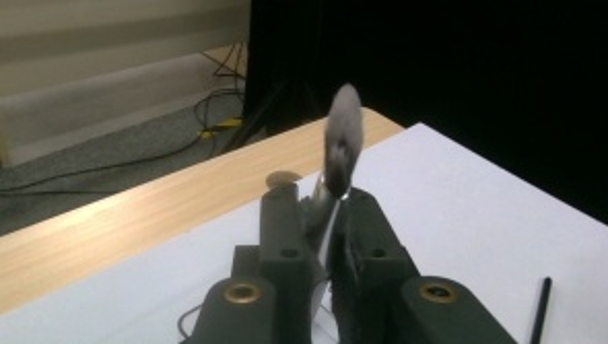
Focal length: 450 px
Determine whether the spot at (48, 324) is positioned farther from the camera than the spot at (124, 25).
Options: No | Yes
No
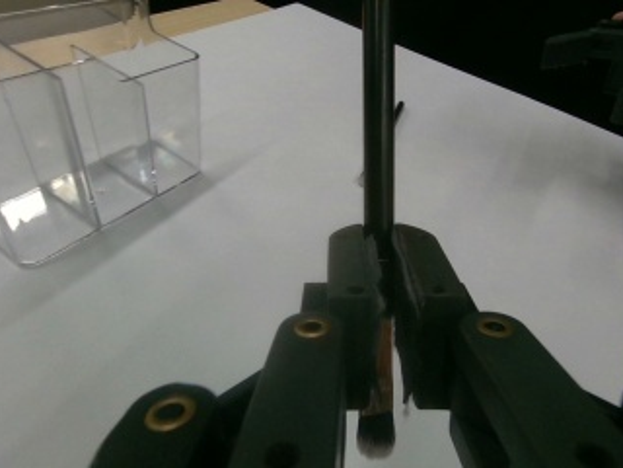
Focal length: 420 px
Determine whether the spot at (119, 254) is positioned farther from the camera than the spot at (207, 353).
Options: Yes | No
Yes
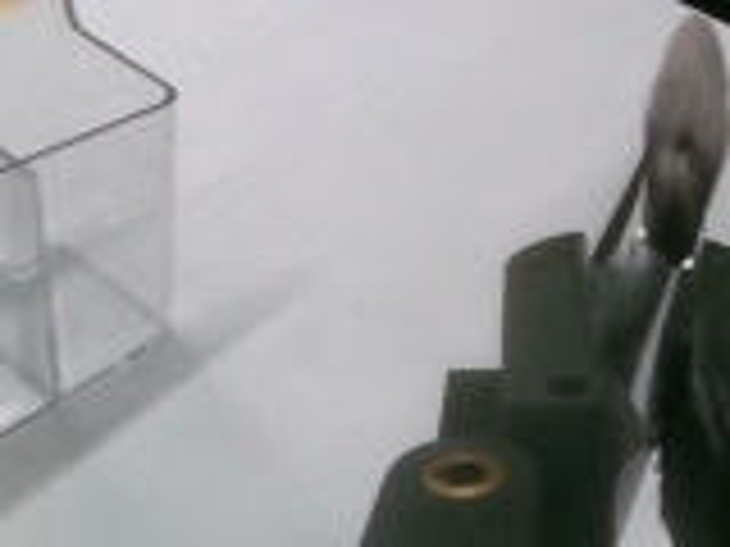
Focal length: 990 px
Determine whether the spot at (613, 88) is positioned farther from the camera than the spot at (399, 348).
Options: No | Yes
Yes
